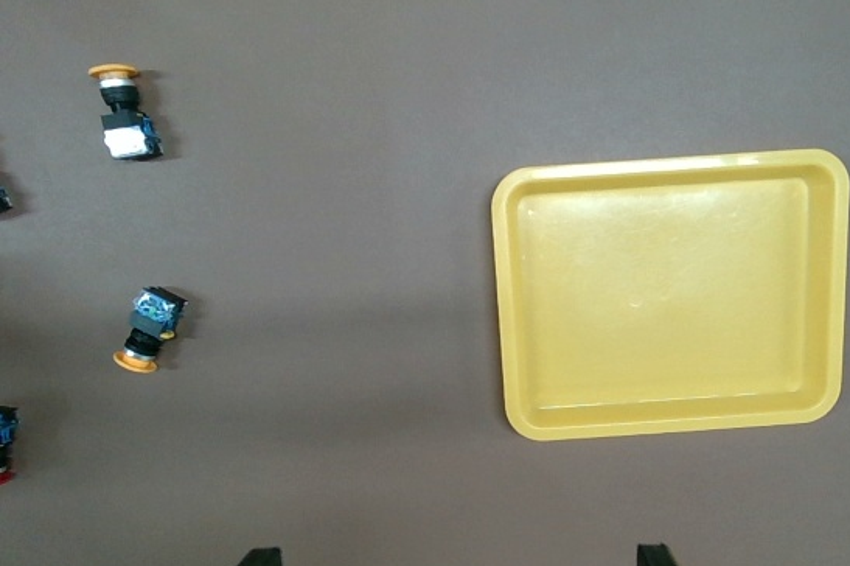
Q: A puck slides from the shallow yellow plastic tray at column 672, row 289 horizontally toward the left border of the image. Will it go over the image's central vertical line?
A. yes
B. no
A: A.
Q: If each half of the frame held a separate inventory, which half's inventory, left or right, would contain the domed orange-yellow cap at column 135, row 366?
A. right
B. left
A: B.
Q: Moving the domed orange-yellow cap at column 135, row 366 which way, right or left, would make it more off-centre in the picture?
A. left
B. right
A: A.
